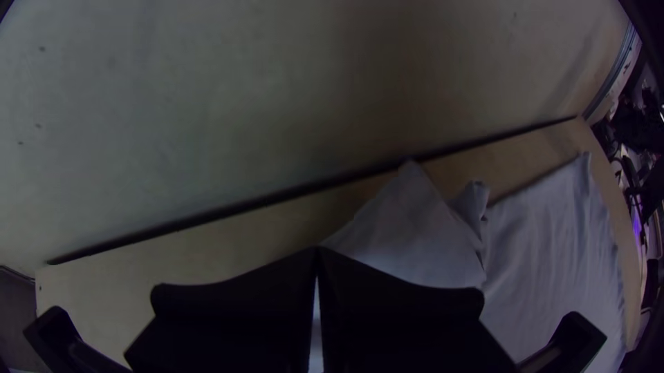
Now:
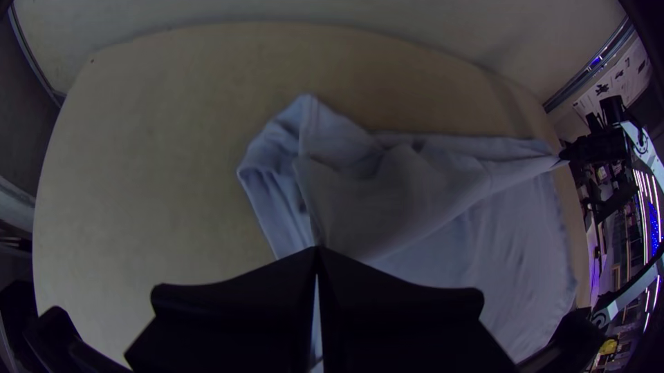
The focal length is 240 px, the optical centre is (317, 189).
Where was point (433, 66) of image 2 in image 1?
[496, 185]
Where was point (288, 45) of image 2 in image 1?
hidden
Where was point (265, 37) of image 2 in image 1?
[207, 274]
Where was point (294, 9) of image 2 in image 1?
[236, 179]
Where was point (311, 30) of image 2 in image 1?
[283, 215]
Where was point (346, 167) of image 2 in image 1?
out of view
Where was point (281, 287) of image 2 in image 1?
on the gripper
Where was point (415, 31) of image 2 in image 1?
[463, 125]
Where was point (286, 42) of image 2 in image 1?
hidden
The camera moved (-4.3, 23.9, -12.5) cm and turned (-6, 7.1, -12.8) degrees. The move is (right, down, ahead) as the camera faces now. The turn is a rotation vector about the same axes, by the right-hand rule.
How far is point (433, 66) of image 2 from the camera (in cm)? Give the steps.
In image 1: (496, 185)
Lens distortion: too large to triangulate
Depth ≈ 35.8 cm
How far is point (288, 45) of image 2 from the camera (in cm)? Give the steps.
In image 1: hidden, so can't triangulate
Depth ≈ 28.3 cm
